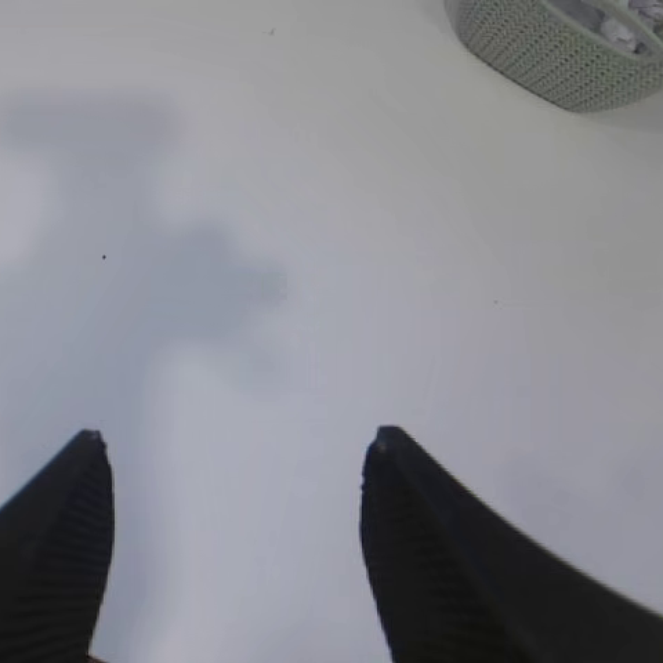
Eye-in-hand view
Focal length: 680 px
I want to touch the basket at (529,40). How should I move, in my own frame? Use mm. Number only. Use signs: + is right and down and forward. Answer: 181, -49, 328
